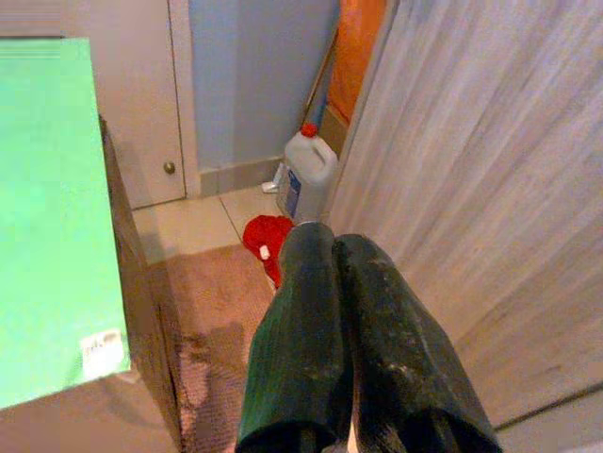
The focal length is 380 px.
What distance separates pixel (89, 156) from the camera?
[1] 35.4 cm
[2] 18.6 cm
[3] 67.4 cm
[1] 35.4 cm

Of pixel (167, 297) and pixel (452, 221), which lies nearer to the camera?
[1] pixel (452, 221)
[2] pixel (167, 297)
[1] pixel (452, 221)

Which lies at the greater depth: pixel (208, 394) or pixel (402, 293)?
[1] pixel (208, 394)
[2] pixel (402, 293)
[1] pixel (208, 394)

